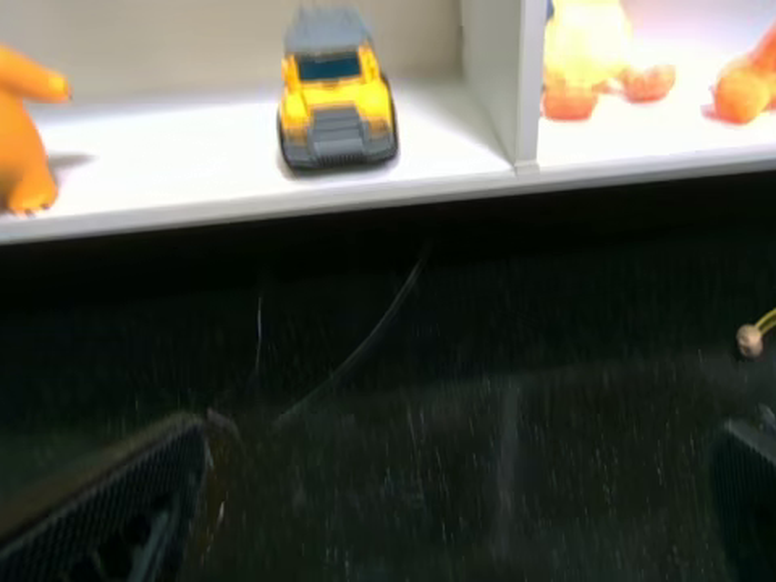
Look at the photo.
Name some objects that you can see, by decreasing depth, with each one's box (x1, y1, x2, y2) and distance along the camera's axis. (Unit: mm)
yellow plush duck: [543, 0, 674, 121], 326 mm
yellow toy truck: [278, 8, 399, 170], 264 mm

